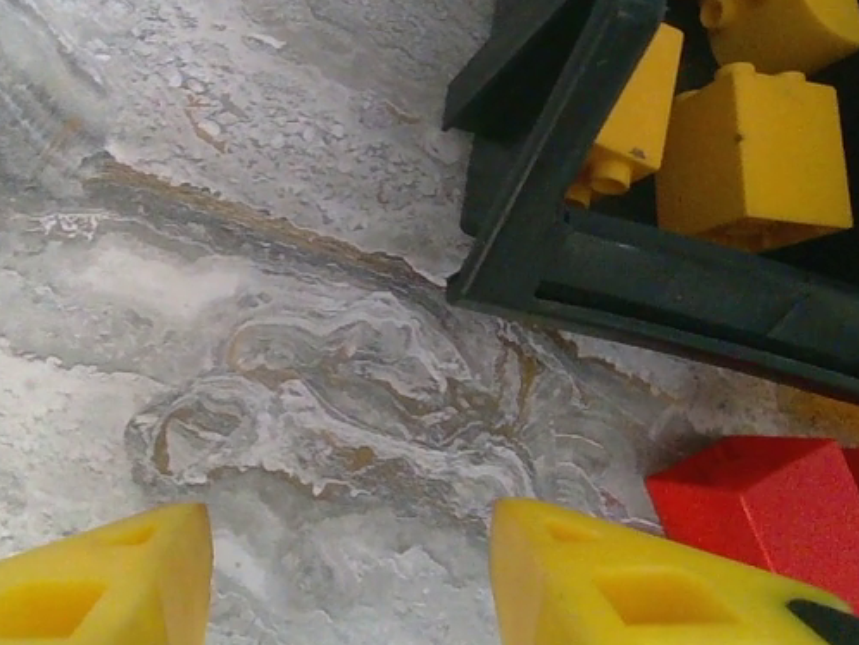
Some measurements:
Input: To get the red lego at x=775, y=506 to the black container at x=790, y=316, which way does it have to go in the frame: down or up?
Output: Up.
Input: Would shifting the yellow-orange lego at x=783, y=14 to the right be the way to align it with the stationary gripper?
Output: Nope.
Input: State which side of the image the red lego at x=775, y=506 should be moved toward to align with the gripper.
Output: Left.
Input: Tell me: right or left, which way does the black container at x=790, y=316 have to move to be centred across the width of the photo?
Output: Left.
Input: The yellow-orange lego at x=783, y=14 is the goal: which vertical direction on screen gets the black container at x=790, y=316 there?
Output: Up.
